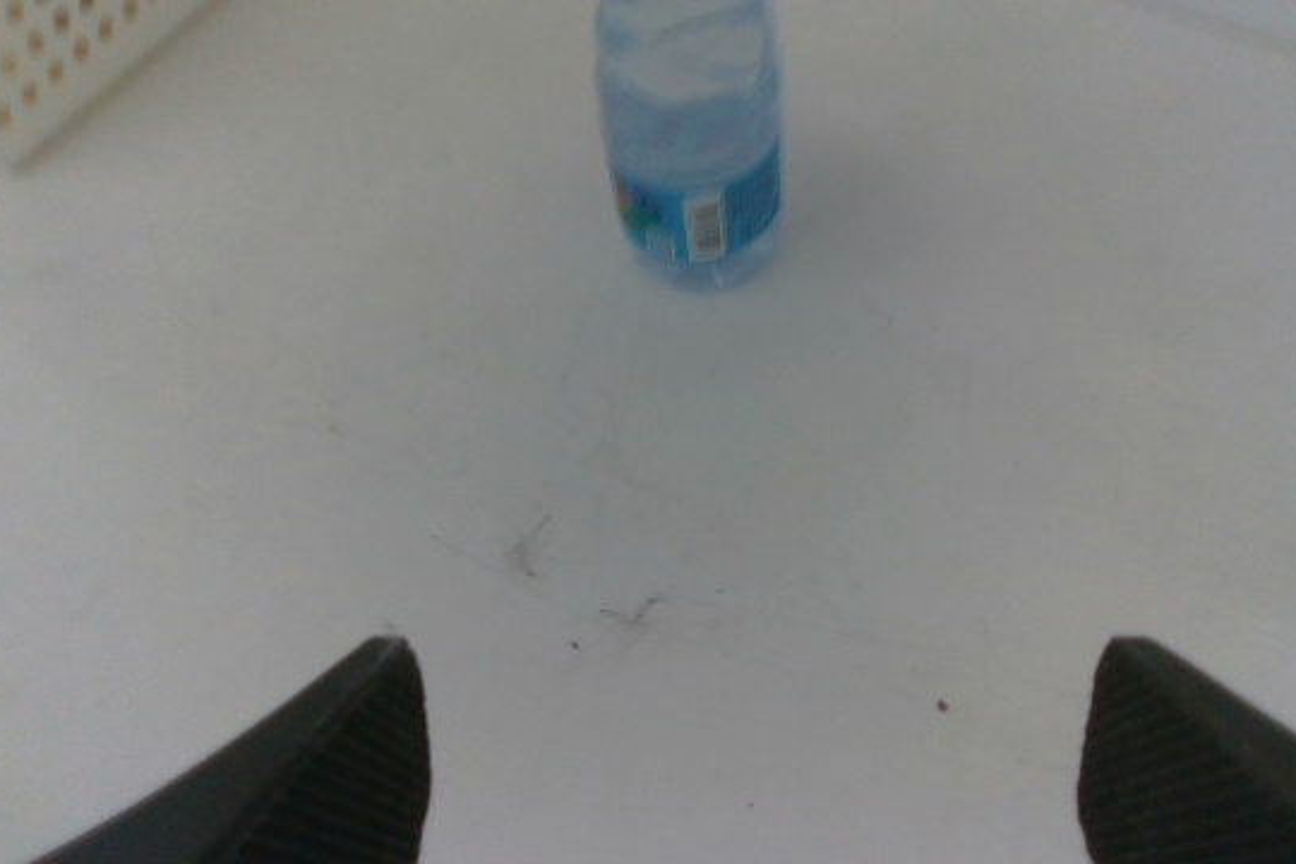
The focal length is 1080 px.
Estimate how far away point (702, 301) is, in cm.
44.2
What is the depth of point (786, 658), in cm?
36.3
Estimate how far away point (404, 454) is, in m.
0.415
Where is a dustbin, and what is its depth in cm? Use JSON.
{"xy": [37, 58], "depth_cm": 47.9}
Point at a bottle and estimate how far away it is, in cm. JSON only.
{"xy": [694, 145], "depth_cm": 36.3}
